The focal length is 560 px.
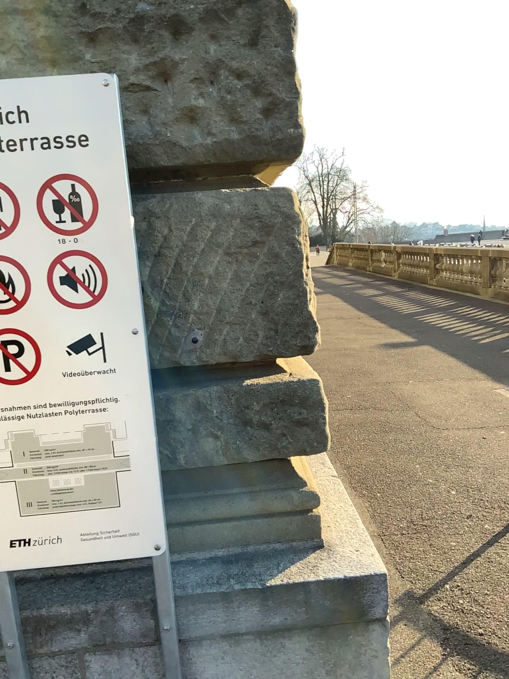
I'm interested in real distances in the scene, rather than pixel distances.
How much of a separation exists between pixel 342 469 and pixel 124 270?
288 cm

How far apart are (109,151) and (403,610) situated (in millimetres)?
2193

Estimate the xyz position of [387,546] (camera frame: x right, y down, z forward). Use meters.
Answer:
(0.69, 1.11, 2.91)

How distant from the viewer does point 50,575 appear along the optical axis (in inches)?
53.3

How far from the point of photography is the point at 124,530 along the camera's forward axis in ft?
4.47

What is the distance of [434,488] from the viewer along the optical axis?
11.5 ft

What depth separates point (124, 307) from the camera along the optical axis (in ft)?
4.10

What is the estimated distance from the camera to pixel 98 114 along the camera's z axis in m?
1.22

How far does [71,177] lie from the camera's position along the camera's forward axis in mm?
1205

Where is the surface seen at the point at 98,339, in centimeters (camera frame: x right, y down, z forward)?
(-35, 2, 126)

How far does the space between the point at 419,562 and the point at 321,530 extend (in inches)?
52.3

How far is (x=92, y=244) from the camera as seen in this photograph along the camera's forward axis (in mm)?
1229

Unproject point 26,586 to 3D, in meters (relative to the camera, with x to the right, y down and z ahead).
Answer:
(-0.55, 0.61, 1.36)

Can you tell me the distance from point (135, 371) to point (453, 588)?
201cm

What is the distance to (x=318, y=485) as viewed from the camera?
182cm

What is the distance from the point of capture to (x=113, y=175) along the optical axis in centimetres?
120
